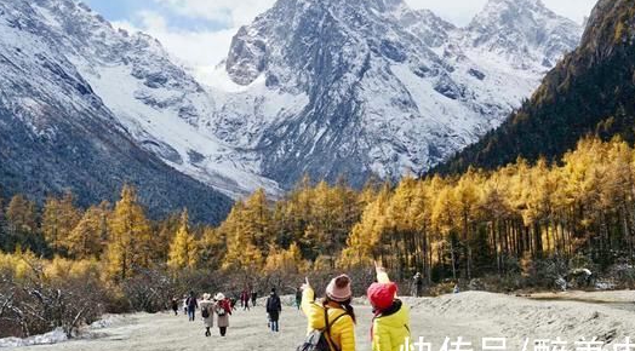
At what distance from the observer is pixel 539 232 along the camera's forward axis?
7597 centimetres

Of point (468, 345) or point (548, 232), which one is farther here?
point (548, 232)

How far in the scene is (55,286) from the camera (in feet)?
144

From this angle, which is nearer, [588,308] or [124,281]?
[588,308]

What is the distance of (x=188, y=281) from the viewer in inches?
2860

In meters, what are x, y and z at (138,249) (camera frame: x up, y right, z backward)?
(-8.02, -19.23, -76.89)

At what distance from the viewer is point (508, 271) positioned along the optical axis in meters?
69.8

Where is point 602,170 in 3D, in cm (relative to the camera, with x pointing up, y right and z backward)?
(52, 2755, -6717)

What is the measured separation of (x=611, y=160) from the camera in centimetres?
7144

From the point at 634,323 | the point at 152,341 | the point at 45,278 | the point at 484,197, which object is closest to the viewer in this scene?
the point at 634,323

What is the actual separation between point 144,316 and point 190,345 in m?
26.3

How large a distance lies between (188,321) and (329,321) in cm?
3808

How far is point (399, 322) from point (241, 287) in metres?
65.9

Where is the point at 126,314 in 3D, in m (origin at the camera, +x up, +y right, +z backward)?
(-10.96, -15.07, -56.55)

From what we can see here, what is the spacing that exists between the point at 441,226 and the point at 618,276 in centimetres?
1950

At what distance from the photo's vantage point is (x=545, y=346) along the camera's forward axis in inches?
814

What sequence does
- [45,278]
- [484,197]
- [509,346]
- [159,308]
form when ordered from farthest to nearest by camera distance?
1. [484,197]
2. [159,308]
3. [45,278]
4. [509,346]

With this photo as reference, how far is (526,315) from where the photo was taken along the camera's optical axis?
1118 inches

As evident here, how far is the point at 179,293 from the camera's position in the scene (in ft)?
223

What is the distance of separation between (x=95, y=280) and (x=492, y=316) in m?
44.4

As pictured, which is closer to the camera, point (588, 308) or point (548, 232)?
point (588, 308)

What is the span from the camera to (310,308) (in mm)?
8481

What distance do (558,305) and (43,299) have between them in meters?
25.5
